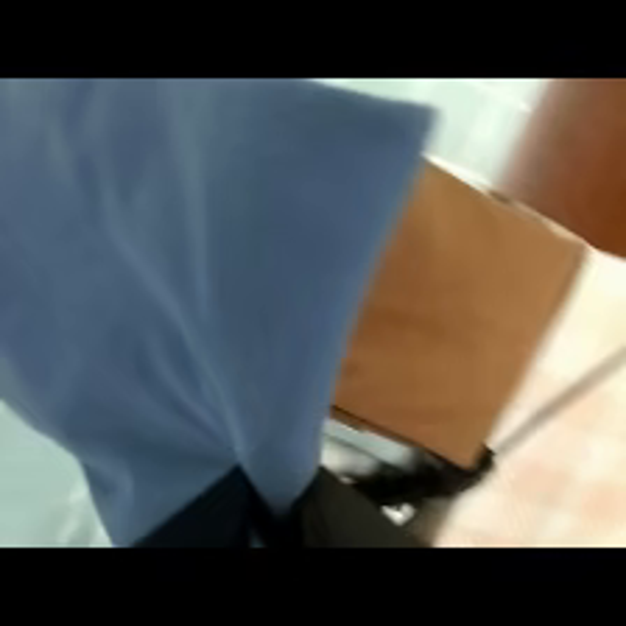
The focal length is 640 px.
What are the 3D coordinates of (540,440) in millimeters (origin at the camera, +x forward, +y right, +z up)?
(503, 211, -72)

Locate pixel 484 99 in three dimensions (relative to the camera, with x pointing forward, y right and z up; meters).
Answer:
(0.431, 0.143, 0.167)

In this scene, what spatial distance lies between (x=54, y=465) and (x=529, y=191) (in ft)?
1.291

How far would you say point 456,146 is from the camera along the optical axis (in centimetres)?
43.7

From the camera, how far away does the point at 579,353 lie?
485 millimetres

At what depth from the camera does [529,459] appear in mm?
506

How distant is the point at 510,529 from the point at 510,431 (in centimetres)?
8.6

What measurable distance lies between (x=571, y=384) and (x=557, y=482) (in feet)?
0.272

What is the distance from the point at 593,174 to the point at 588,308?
96 millimetres

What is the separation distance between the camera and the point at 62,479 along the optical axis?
0.477 metres

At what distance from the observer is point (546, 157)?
44.5cm

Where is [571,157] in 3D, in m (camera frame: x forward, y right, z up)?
(0.447, 0.208, 0.132)

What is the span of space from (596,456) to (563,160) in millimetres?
233

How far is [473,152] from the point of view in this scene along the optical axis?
0.439m

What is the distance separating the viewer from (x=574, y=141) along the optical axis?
1.457ft

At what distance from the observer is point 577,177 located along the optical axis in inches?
17.72

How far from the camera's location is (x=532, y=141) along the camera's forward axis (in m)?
0.441

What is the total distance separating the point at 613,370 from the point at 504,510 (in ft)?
0.452
